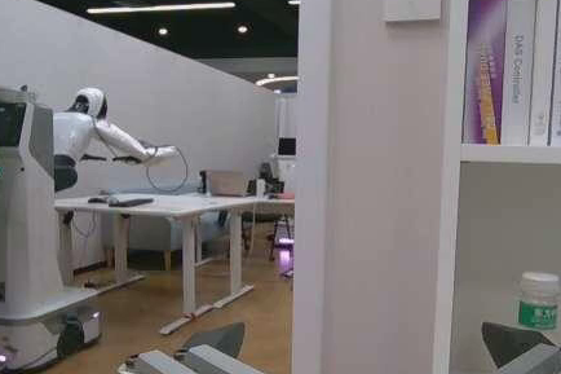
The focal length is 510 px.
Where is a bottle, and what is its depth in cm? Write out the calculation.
Position in the image: (538, 286)
Opposite edges: (519, 307), (558, 308)
Apparent size = sqrt((558 - 519)^2 + (308 - 307)^2) = 39 px
Actual size: about 4.0 cm
Depth = focal length * actual size / apparent size = 510 * 4.0 / 39 = 52.3 cm
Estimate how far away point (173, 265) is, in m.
4.58
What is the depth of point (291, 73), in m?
6.54
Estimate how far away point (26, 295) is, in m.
2.36
